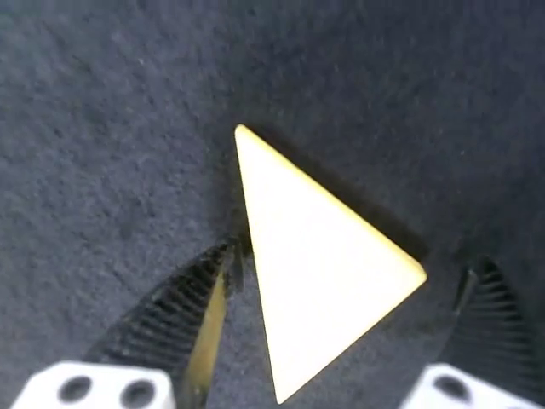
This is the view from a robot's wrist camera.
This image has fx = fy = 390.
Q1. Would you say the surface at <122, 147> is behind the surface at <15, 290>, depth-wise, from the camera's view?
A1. no

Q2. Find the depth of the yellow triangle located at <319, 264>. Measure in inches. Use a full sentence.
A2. The yellow triangle located at <319, 264> is at a depth of 4.6 inches.

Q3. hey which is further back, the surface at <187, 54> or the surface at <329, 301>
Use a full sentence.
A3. Between the surface at <187, 54> and the surface at <329, 301>, the greater distance from the camera belongs to the surface at <329, 301>.

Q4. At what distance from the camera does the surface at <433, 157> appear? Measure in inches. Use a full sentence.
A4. From the lens, the surface at <433, 157> is about 4.2 inches away.

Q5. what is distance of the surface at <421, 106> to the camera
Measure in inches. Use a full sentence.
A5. The z-distance from the camera to the surface at <421, 106> is 4.0 inches.

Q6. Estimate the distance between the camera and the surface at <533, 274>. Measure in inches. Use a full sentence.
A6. The z-distance from the camera to the surface at <533, 274> is 4.6 inches.

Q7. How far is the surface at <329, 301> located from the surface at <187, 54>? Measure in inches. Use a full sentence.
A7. The distance separating the surface at <329, 301> and the surface at <187, 54> is roughly 3.2 inches.

